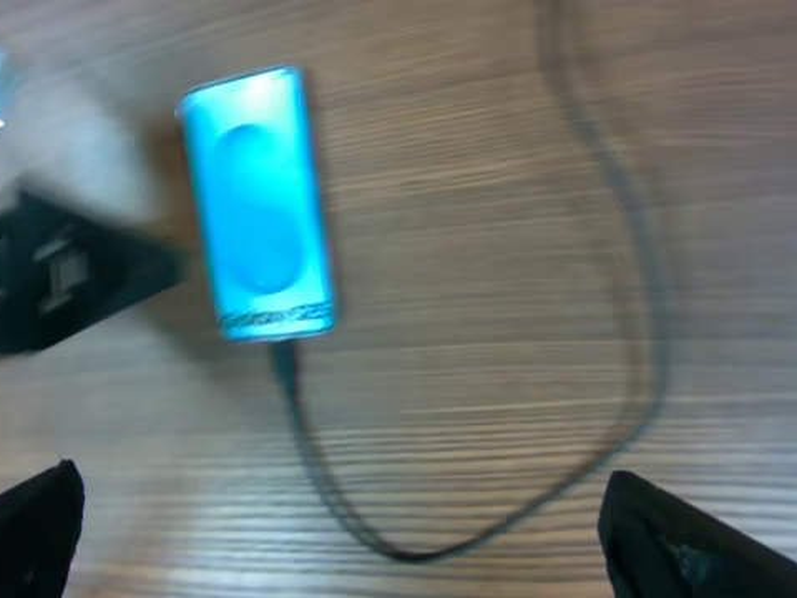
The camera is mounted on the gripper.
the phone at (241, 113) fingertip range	24.9 centimeters
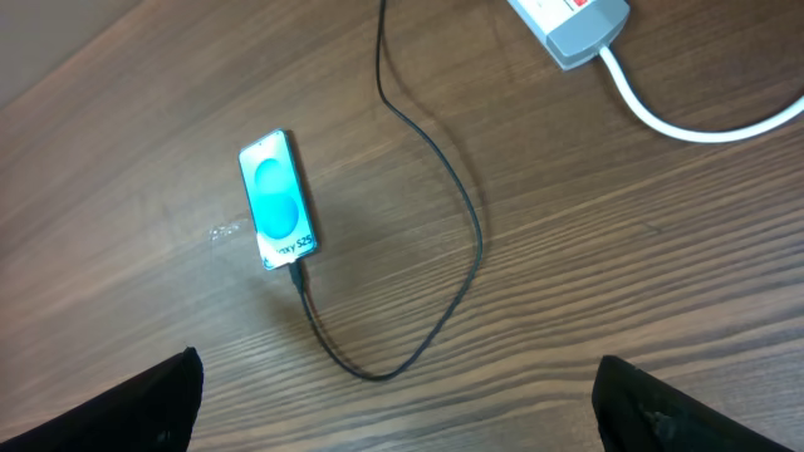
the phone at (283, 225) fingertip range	36.7 centimeters
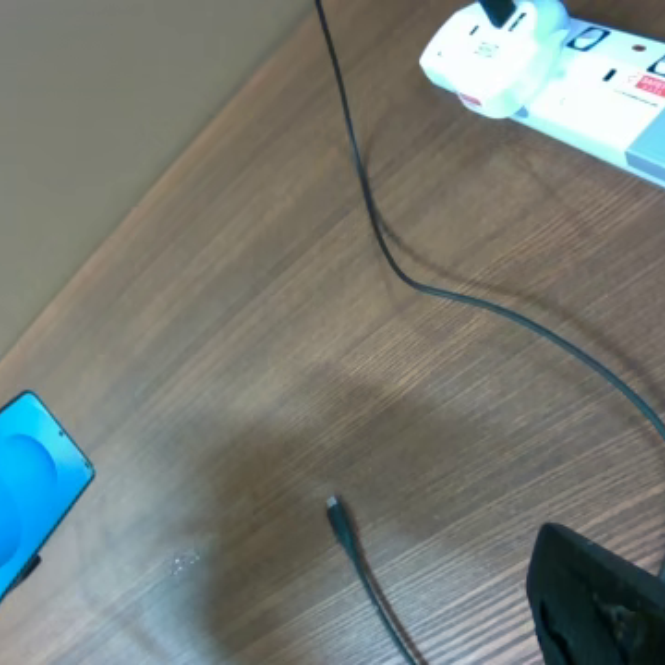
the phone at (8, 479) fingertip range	25.8 centimeters
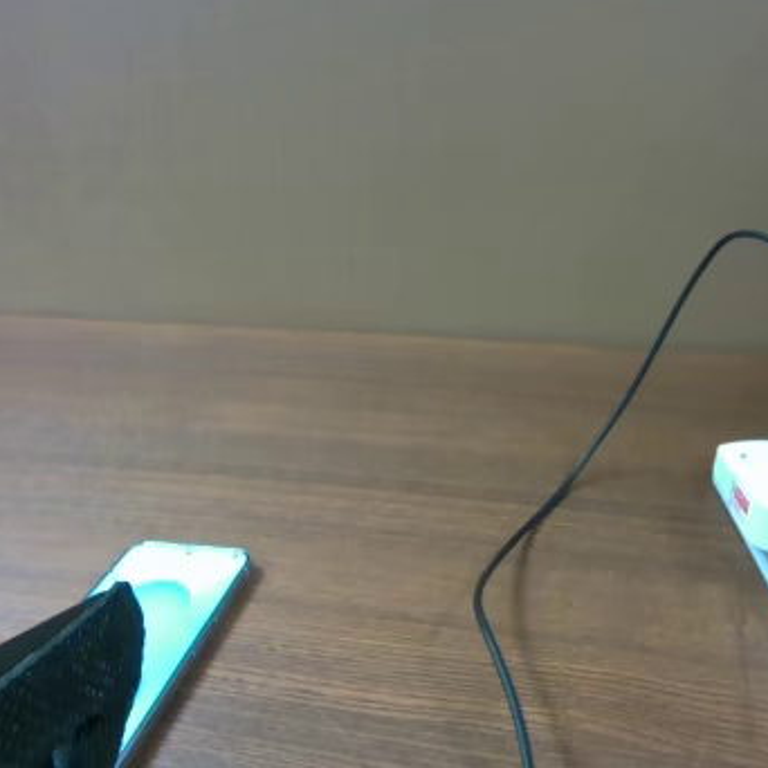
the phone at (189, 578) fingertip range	31.4 centimeters
